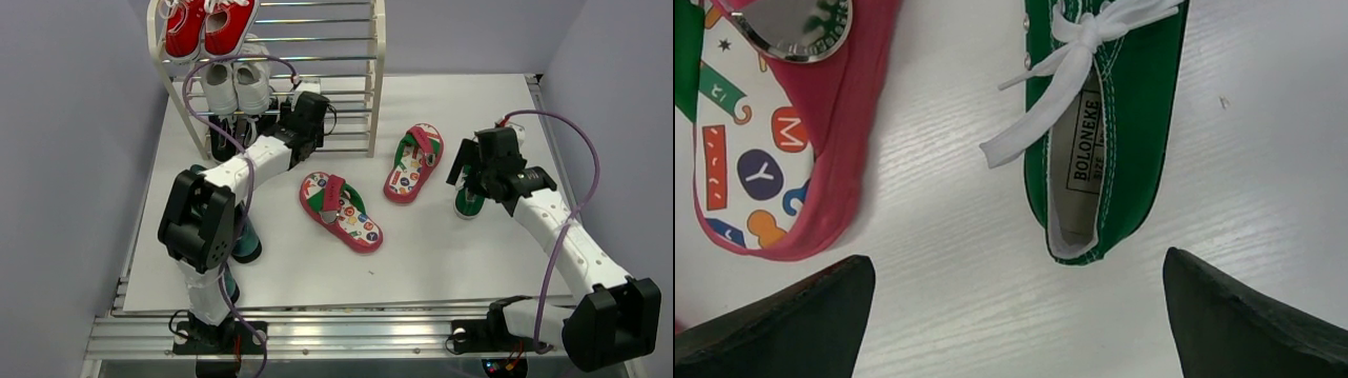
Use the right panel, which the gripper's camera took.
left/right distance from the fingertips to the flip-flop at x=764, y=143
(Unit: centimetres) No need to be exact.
13 centimetres left
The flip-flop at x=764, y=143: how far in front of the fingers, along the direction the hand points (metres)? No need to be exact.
0.10 metres
